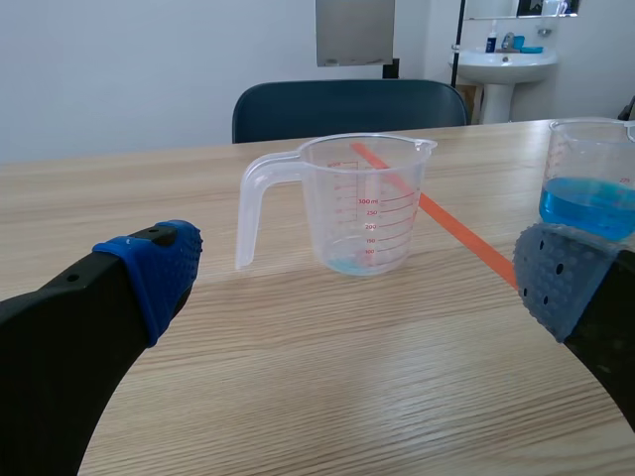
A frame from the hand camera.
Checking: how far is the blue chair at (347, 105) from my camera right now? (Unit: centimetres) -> 72.5 centimetres
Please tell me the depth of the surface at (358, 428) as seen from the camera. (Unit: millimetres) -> 182 millimetres
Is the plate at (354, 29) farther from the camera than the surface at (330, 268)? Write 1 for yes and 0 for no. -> 1
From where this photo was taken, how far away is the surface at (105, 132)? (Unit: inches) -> 42.6 inches
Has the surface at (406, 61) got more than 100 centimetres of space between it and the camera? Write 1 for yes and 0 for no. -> 1
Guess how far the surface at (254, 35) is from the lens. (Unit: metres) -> 1.151 metres
